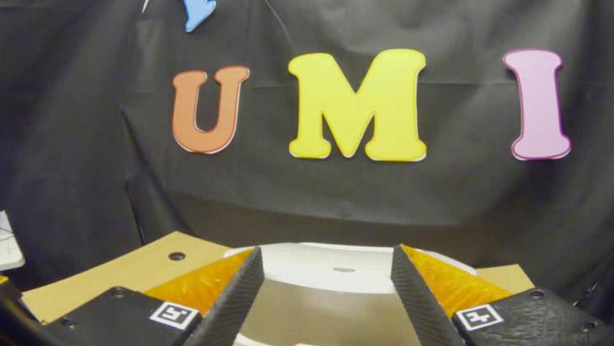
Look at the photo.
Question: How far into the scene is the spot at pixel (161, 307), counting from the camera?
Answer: around 78 mm

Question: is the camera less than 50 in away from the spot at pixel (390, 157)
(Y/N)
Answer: Y

